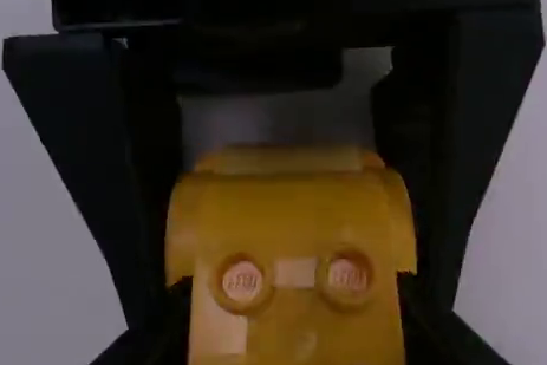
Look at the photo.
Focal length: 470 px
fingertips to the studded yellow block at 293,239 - 25 mm.
